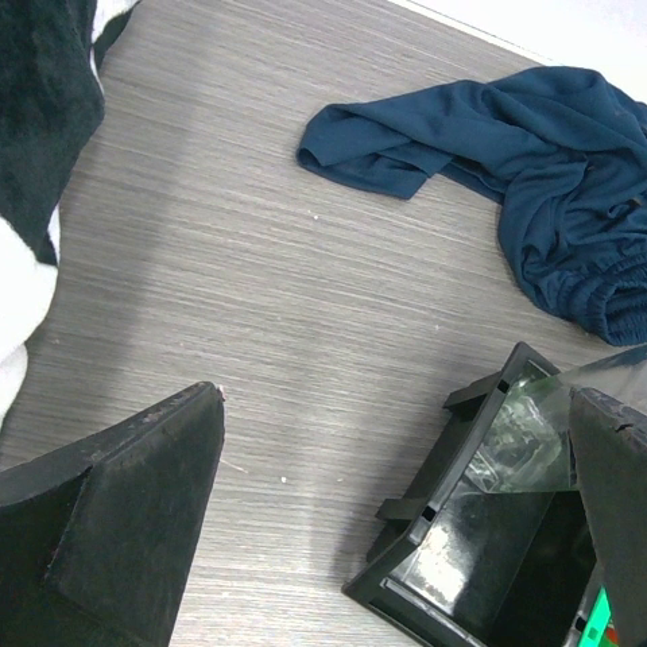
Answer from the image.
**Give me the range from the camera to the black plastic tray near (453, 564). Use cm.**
39.1 cm

